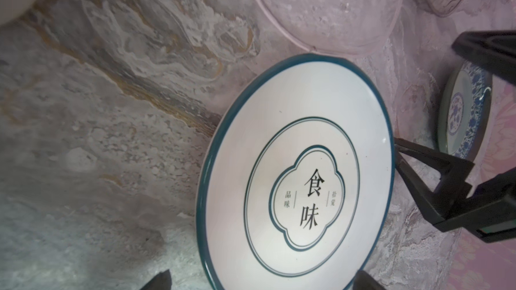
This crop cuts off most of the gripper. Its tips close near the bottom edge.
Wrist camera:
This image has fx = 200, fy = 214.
Looking at this photo, what's the depth of the blue-patterned plate at pixel x=465, y=114?
29.3 cm
What's the horizontal offset of the blue-patterned plate at pixel x=465, y=114 from the tool tip in this view?
30.8 cm right
Camera frame question: should the TCP go up or down to point at the blue-patterned plate at pixel x=465, y=114?
up
